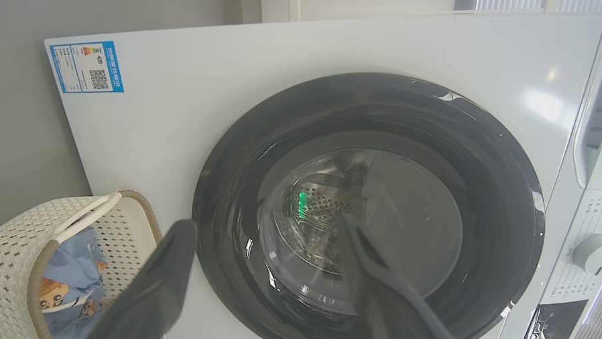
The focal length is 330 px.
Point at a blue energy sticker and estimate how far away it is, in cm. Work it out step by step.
Position in the image: (84, 60)
Endpoints: (85, 43), (88, 92)
Size in pixels = sqrt((88 - 85)^2 + (92 - 43)^2) = 49 px
Actual size ≈ 6.5 cm
Depth = focal length * actual size / size in pixels = 330 * 6.5 / 49 = 43.8 cm
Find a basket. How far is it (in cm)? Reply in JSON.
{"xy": [6, 260], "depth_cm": 34.8}
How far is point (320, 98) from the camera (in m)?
0.39
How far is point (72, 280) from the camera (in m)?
0.42
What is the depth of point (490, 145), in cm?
37.3
